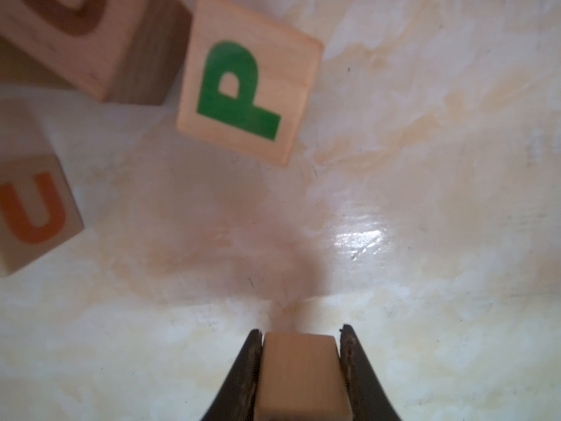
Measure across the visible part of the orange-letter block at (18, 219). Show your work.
Real size ≈ 3.1 cm
Edge pixels: (13, 159), (22, 266)
Size in the image = √((22 − 13)² + (266 − 159)²) = 107 px
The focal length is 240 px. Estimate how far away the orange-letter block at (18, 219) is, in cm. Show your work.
Depth = focal length × real size ÷ size in the image = 240 × 3.1 ÷ 107 = 7.0 cm
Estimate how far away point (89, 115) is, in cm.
8.2
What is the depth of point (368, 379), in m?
0.07
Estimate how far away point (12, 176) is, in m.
0.07
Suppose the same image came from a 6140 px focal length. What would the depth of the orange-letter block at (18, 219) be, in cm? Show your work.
Depth = focal length × real size ÷ size in the image = 6140 × 3.1 ÷ 107 = 177.9 cm
